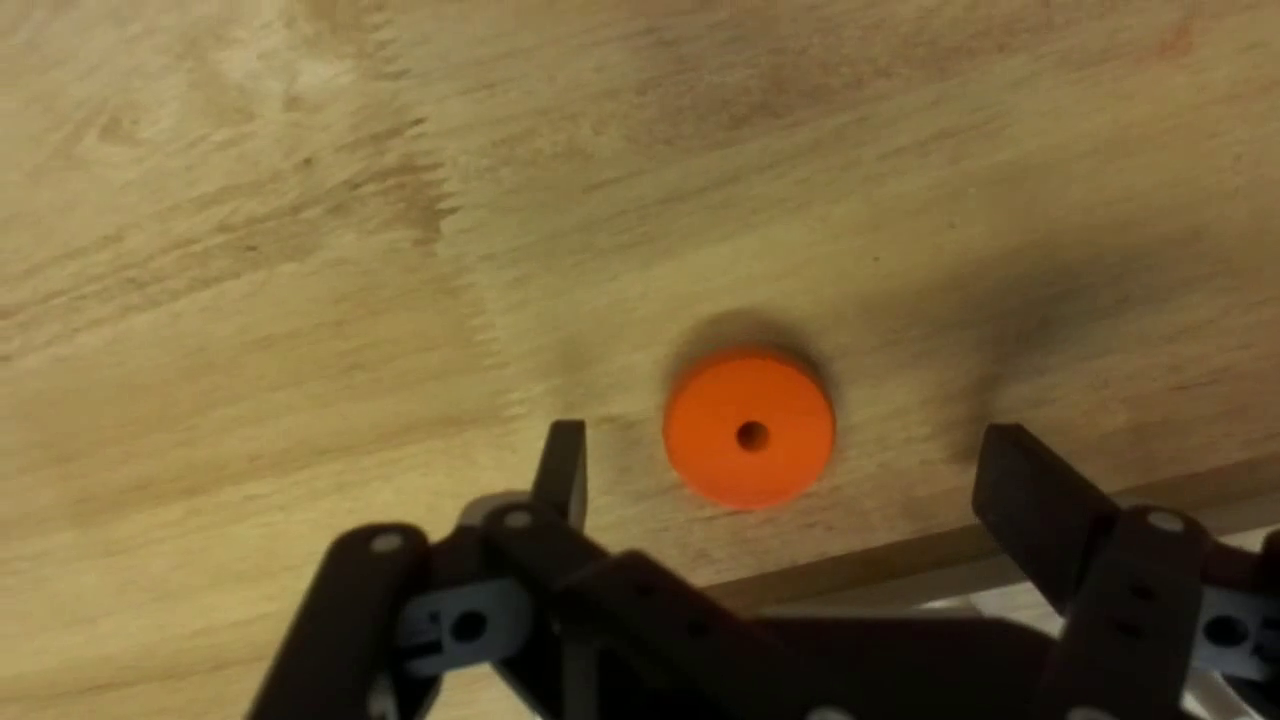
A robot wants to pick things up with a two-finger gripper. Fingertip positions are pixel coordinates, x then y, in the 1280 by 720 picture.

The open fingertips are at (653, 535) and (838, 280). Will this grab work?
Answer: Yes

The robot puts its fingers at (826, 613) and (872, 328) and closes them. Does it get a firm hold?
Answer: No

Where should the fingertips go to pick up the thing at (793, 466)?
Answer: [[617, 443], [874, 400]]

